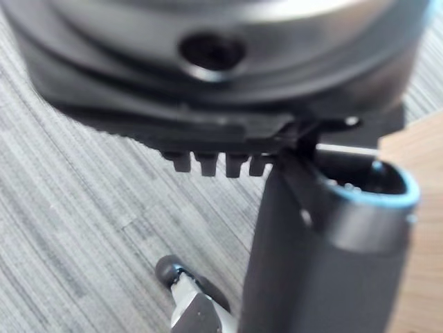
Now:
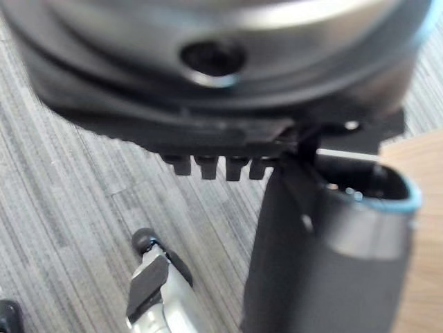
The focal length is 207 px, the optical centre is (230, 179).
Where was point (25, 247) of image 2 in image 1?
[41, 305]
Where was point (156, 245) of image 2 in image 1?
[183, 274]
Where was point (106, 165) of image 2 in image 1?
[111, 196]
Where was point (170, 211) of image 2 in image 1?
[189, 232]
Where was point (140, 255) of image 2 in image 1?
[168, 288]
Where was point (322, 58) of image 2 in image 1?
moved
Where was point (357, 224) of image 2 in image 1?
moved
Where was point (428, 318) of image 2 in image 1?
out of view
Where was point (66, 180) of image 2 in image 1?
[70, 223]
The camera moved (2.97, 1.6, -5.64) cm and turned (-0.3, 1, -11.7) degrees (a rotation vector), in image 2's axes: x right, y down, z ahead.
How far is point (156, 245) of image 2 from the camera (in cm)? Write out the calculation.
Match in image 1: (183, 274)
Lens distortion: small
Corrected for the turn = (183, 274) rotated by (0.3, -1, 11.7) degrees = (161, 261)
Disparity in y = 261 - 245 = 16 px
Pixels from centre = 261 - 179 = 82 px
Depth = (focal length * move down - pixels from centre * move ahead) / disparity = (207 * 1.6 - 82 * (-5.64)) / 16 = (331.2 - (-462.48)) / 16 = 793.68 / 16 = 49.6 cm
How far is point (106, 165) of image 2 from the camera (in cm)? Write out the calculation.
Match in image 1: (111, 196)
Lens distortion: small
Corrected for the turn = (111, 196) rotated by (0.3, -1, 11.7) degrees = (105, 170)
Disparity in y = 170 - 165 = 5 px, too small to triangulate
Depth ≈ 52.7 cm
